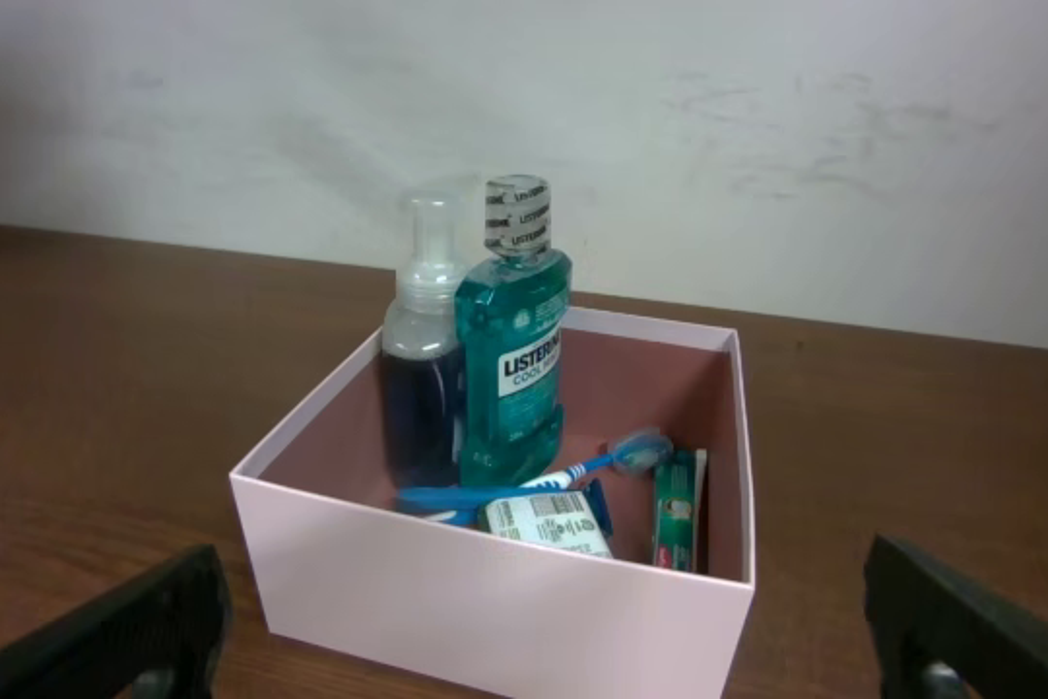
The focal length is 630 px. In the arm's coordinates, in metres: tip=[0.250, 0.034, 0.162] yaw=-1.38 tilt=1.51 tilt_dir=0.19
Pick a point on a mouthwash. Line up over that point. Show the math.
Mouthwash: at (511, 299)
Spot straight below the gripper: below the picture
Gap right in the picture ≈ -0.008 m
Gap up in the picture ≈ 0.211 m
Picture right, in the arm's axes = (cos(yaw), sin(yaw)) = (cos(-1.38), sin(-1.38)) = (0.190, -0.982)
Picture up, in the arm's axes = (-sin(yaw), cos(yaw)) = (0.982, 0.190)
Move = gap right × picture right + gap up × picture up = -0.008 × (0.190, -0.982) + 0.211 × (0.982, 0.190) = (0.206, 0.048) m
Target = tip + move = (0.250, 0.034) + (0.206, 0.048) = (0.456, 0.082) m
Distance to move = √(0.206² + 0.048²) = 0.212 m
Lined up already (within 0.02 m)? 0.212 ≥ 0.02, so no
